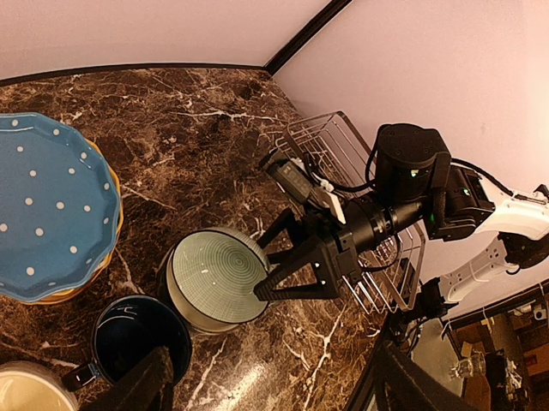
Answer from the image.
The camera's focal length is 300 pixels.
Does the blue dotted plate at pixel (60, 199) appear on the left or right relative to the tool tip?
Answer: left
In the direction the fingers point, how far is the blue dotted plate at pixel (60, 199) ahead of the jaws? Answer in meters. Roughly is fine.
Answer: ~0.16 m
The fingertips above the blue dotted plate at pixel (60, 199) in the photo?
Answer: no
